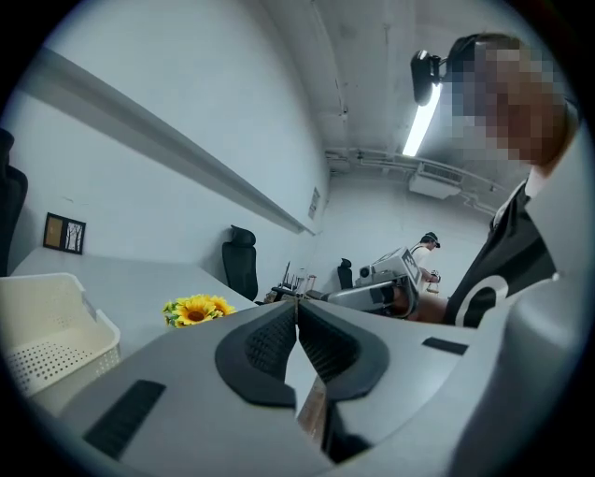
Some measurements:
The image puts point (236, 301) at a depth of sixty-three centimetres.
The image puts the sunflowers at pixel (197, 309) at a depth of twenty-six centimetres.
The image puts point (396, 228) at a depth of two hundred forty-six centimetres.
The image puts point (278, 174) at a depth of one hundred thirty-one centimetres.
